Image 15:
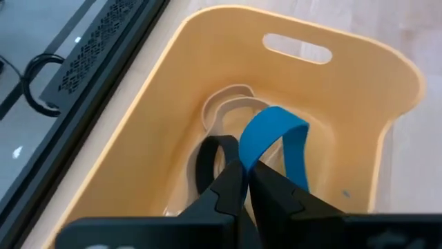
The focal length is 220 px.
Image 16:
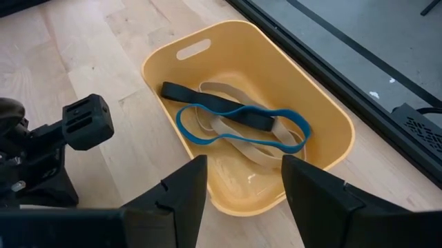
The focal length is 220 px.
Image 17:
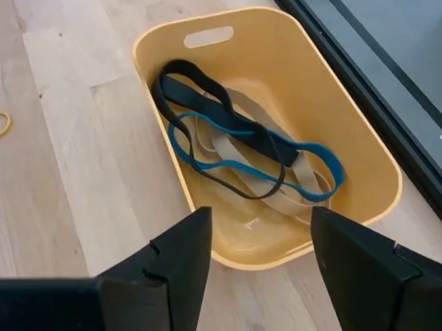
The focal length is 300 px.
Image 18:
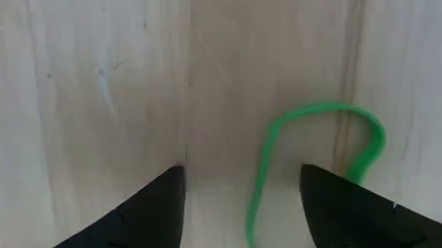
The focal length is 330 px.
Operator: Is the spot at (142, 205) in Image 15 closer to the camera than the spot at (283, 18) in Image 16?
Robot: yes
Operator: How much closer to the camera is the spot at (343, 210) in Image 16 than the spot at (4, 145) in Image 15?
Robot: 1.046 metres
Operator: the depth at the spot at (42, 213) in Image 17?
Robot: around 0.246 metres
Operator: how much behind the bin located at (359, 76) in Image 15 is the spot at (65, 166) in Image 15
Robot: around 0.035 metres
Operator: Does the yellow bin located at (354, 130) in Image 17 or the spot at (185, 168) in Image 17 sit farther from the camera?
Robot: the spot at (185, 168) in Image 17
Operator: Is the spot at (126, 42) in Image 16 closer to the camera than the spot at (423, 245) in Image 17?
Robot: no
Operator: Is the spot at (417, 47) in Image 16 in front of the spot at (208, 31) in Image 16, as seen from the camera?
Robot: no
